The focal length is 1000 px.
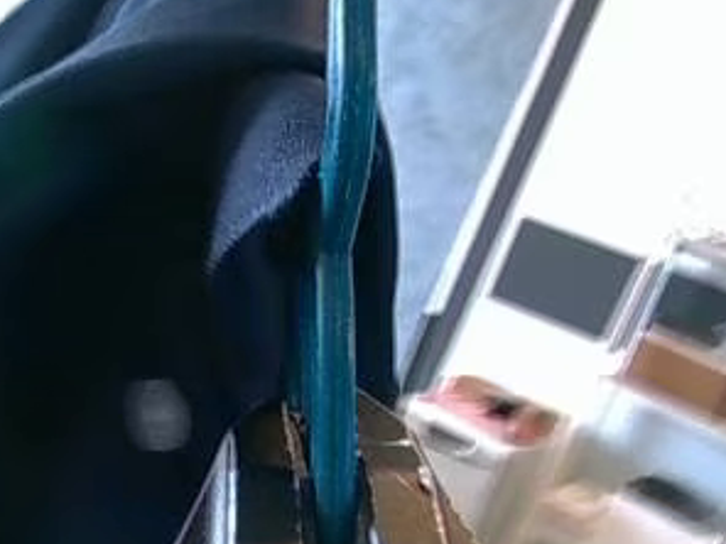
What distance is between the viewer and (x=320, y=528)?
0.083 metres

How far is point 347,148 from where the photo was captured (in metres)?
0.090

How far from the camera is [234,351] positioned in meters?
0.102

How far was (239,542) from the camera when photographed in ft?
0.243

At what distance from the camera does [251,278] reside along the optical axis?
100 millimetres

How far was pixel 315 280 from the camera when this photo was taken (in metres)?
0.094

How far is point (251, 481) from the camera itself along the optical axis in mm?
80

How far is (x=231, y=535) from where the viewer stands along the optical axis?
75mm

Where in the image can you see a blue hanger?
(339, 150)
